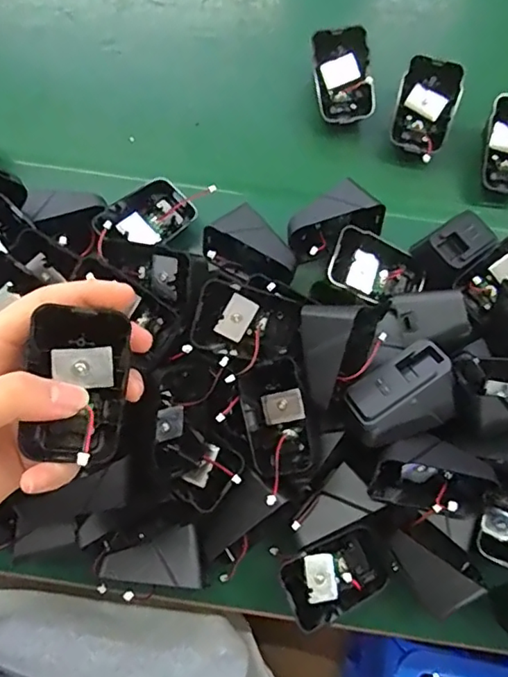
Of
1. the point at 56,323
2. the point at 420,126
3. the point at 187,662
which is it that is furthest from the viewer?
the point at 420,126

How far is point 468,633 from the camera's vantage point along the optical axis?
1.186 feet

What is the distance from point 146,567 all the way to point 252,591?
0.077 metres

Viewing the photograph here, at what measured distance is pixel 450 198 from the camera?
0.435 meters

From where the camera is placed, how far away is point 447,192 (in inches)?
17.13

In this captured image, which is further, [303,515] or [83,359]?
[303,515]

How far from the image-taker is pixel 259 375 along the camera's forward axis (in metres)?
0.351

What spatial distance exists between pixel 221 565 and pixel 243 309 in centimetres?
17.4

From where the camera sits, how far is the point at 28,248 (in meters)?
0.329

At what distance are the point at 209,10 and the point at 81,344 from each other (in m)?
0.363

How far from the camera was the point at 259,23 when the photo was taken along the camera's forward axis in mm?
469

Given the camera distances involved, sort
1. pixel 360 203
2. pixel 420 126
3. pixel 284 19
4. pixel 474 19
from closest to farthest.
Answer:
pixel 360 203
pixel 420 126
pixel 284 19
pixel 474 19

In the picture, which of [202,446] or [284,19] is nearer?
[202,446]

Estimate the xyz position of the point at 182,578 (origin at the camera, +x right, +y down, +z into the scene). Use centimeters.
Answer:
(-4.4, 14.8, 33.2)

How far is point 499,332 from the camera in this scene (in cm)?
36.6

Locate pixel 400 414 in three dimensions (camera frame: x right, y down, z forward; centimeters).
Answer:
(8.5, 4.4, 31.1)

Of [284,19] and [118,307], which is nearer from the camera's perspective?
[118,307]

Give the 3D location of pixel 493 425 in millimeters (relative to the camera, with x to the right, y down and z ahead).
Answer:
(144, 53, 324)

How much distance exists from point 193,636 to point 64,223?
294mm

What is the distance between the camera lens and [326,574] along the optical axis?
0.351m

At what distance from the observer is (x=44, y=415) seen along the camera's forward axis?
0.229 m

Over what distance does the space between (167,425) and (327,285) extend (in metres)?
0.144

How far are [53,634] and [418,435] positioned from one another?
26.1cm
